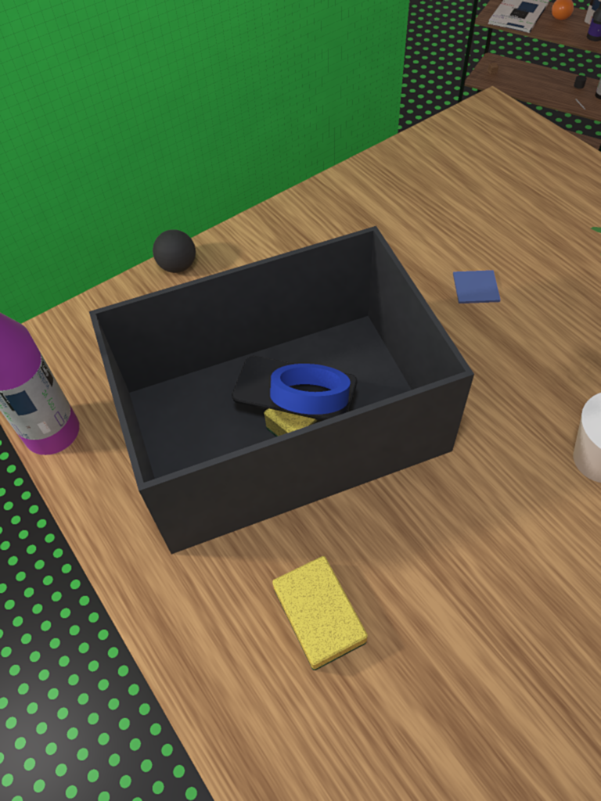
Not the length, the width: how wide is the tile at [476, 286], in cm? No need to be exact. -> 6 centimetres
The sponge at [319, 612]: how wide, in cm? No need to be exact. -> 7 centimetres
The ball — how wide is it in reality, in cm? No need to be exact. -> 6 centimetres
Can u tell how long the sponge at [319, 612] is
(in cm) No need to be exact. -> 11 centimetres
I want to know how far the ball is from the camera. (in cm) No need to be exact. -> 105 centimetres
